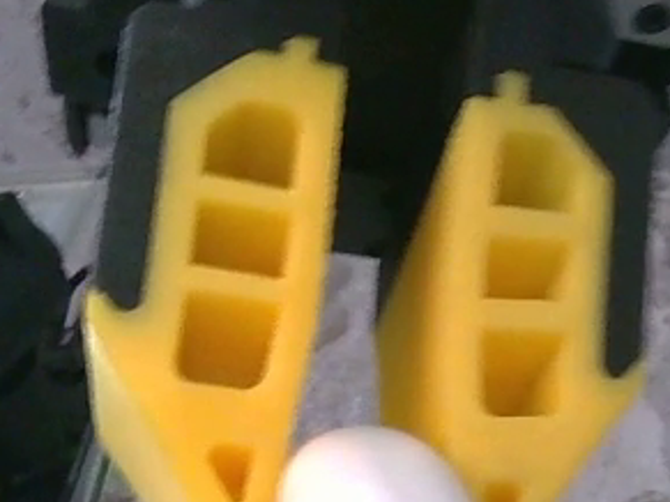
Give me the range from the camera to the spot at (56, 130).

72.7 centimetres

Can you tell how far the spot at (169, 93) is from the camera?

10.7 centimetres

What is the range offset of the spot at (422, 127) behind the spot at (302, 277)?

4.3 centimetres

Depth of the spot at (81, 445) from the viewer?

47.9 centimetres

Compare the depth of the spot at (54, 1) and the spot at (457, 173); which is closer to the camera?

the spot at (457, 173)

